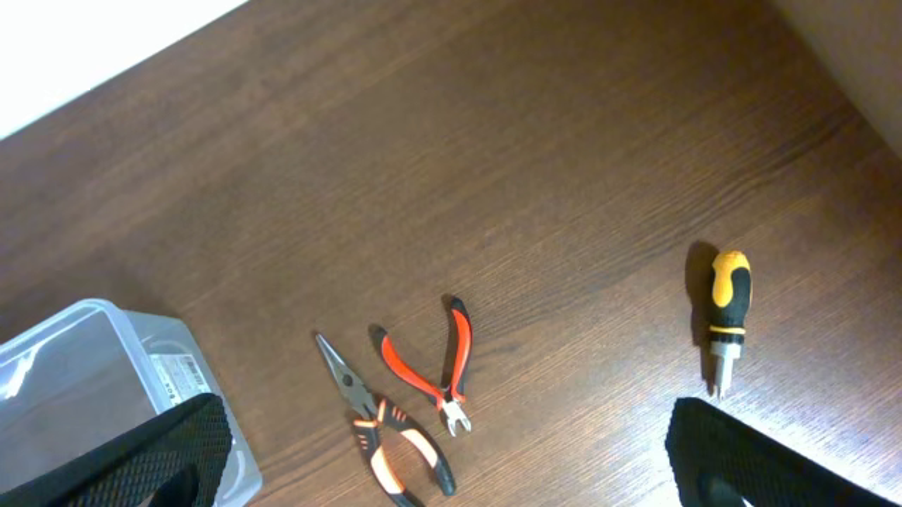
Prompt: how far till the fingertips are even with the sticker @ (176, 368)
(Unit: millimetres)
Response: 196 mm along the approach axis.

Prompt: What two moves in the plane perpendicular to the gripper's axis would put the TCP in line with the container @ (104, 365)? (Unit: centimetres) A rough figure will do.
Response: Move 30 cm to the left and 18 cm down.

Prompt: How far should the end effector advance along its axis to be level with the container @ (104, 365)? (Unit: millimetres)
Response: It's 242 mm.

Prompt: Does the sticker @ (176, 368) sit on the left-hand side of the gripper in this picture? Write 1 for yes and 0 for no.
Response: 1

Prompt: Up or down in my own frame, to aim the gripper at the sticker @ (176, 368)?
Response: To aim directly at the sticker @ (176, 368), the end effector must shift, in its own frame, down.

